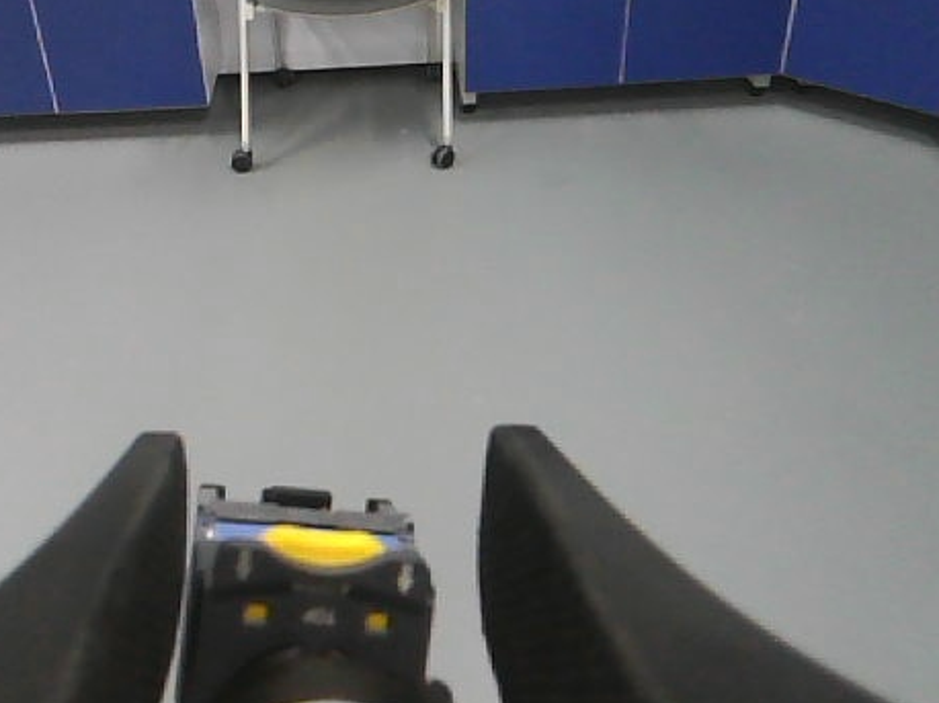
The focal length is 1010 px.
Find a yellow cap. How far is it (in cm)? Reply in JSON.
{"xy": [312, 546], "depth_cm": 12.3}
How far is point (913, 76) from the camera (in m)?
2.32
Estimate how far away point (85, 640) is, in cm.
7.9
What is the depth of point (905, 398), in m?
1.64
